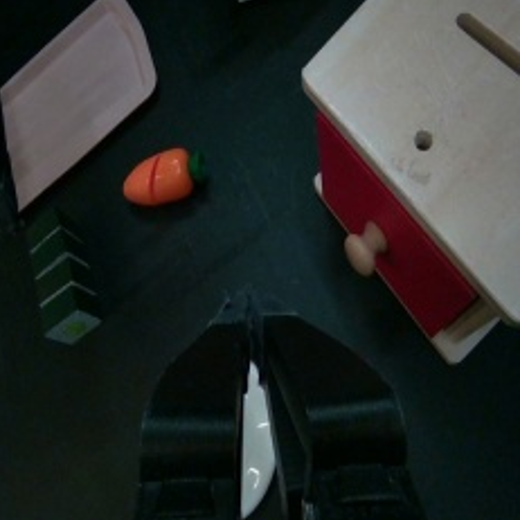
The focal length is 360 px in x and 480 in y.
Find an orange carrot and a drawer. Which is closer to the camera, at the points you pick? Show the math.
Orange carrot: pixel (160, 176), depth ~ 33.2 cm
Drawer: pixel (428, 136), depth ~ 18.3 cm
Comparison: 18.3 < 33.2
Answer: drawer
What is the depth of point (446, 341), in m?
0.249
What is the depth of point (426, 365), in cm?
25.6
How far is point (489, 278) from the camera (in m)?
0.158
